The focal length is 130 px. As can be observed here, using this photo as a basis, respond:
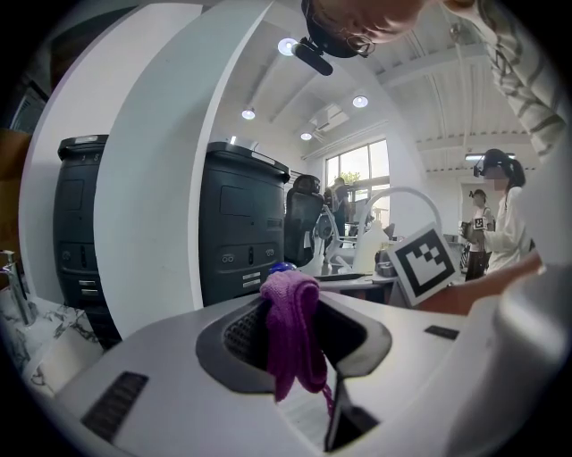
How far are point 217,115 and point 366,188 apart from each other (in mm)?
6416

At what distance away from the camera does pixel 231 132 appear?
455.6 centimetres

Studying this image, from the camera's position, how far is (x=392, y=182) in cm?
372.2

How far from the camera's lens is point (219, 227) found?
0.523 m

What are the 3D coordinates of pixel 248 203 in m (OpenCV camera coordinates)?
(-0.181, -0.113, 0.607)

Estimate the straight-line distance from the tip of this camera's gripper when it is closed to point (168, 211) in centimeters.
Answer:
26.1

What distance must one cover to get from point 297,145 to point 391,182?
189.58 inches

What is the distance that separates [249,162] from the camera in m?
0.558

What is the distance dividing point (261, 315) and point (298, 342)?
0.033m

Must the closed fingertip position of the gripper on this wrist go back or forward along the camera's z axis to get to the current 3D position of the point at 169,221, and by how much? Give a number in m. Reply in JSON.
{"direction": "forward", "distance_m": 0.095}

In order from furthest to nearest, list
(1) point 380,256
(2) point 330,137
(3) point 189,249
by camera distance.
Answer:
1. (2) point 330,137
2. (3) point 189,249
3. (1) point 380,256

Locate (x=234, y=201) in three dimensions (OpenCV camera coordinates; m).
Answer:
(-0.231, -0.113, 0.557)

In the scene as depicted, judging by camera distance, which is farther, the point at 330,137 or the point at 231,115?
the point at 330,137

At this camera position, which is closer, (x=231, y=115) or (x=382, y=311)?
(x=382, y=311)

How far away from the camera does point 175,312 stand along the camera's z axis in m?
0.211

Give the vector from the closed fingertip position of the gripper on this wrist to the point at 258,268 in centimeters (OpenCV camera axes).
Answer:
(-15.7, 15.7, 55.7)

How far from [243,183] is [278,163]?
0.203m

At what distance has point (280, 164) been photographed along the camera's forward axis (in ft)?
2.124

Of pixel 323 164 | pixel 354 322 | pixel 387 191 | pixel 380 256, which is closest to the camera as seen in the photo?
pixel 354 322

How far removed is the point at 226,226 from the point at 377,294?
1.825 ft

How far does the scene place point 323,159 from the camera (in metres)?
6.247

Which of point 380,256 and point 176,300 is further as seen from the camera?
point 176,300

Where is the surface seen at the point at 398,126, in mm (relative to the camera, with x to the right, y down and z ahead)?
(3627, -3341, 3071)

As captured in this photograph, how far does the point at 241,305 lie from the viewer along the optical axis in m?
0.080

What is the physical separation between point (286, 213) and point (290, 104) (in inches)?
217.93

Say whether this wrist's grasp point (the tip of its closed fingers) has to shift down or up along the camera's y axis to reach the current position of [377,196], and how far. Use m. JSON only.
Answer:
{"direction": "up", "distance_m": 0.134}

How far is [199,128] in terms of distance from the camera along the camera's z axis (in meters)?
0.212
